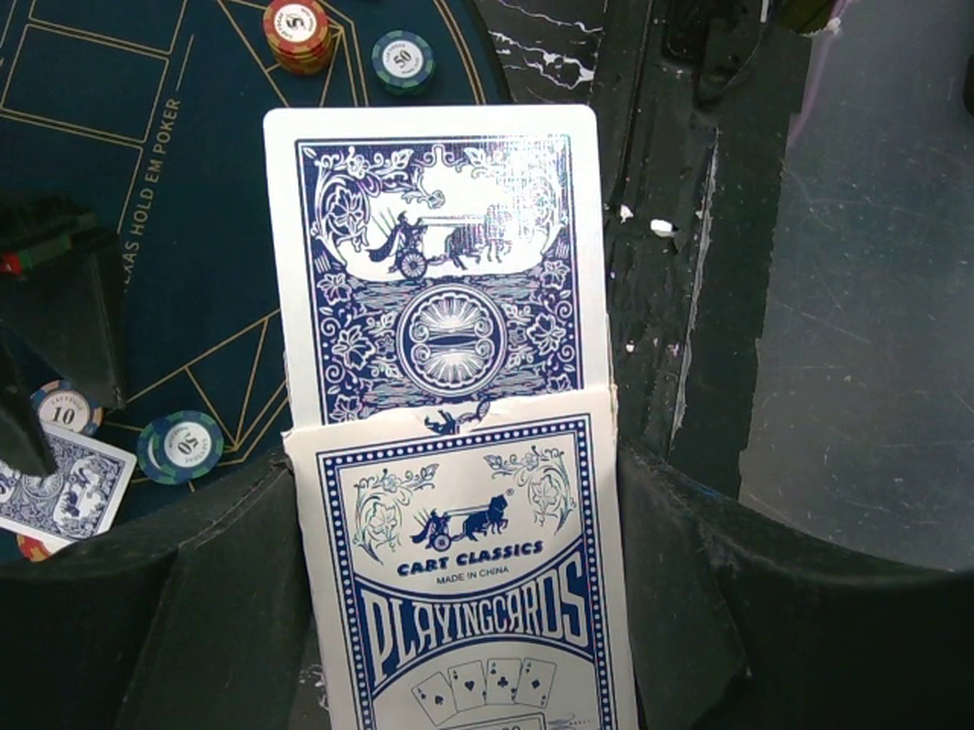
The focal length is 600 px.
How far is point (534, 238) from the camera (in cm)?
11.6
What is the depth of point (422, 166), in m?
0.112
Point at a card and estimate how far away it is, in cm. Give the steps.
Pixel: (63, 508)
Edges: (39, 538), (79, 435)
Size in pixels = sqrt((79 - 39)^2 + (538 - 435)^2) = 110 px
Physical size: about 6.2 cm
Distance from the camera = focal length * physical size / size in pixels = 600 * 6.2 / 110 = 33.8 cm
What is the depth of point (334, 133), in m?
0.109
